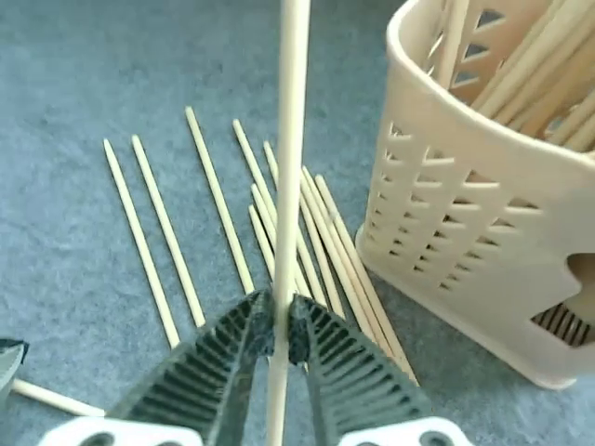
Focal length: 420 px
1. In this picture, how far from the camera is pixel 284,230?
12 cm from the camera.
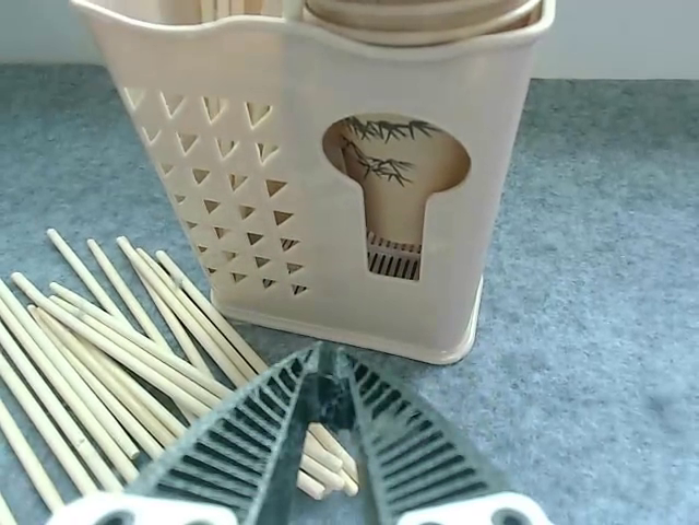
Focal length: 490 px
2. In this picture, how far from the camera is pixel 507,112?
14 cm from the camera.
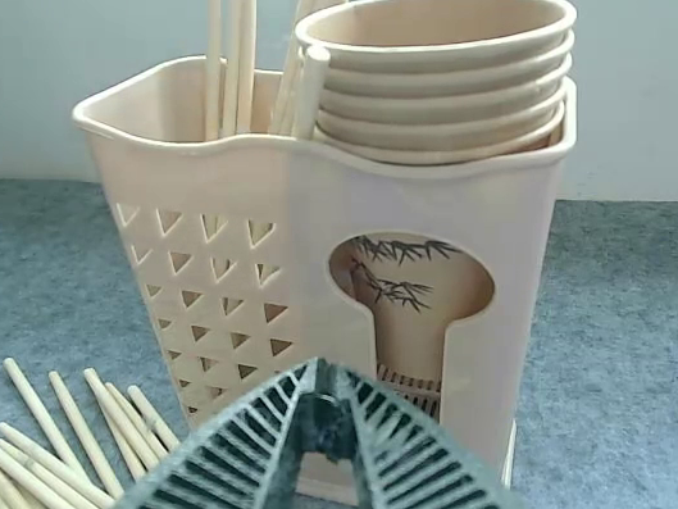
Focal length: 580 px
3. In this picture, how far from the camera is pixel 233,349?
21 cm from the camera.
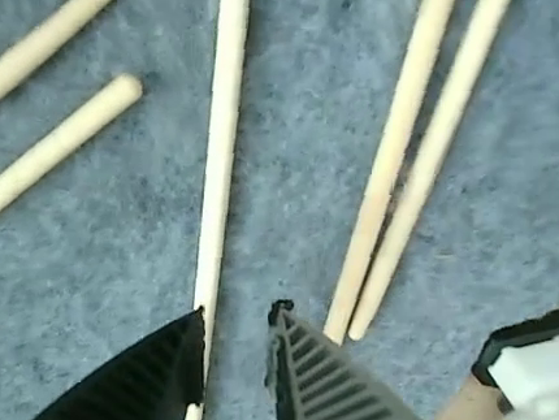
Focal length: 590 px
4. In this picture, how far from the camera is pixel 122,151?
13 cm from the camera.
